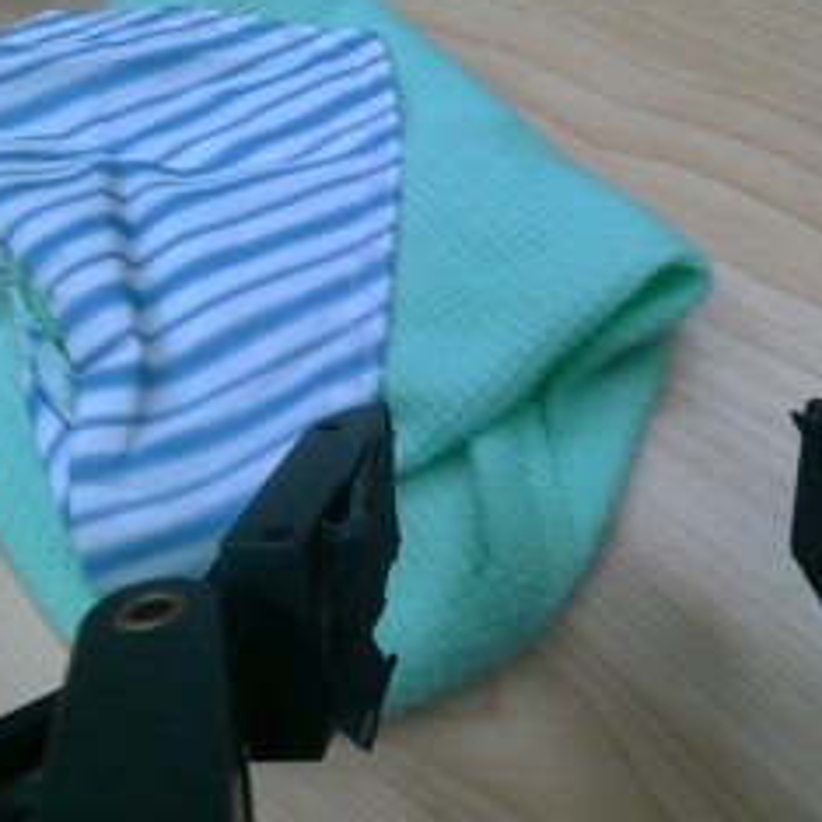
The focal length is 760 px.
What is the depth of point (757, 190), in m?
0.17
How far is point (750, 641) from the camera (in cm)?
12.7
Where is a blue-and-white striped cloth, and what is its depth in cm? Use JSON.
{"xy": [173, 229], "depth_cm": 14.7}
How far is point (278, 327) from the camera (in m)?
0.14
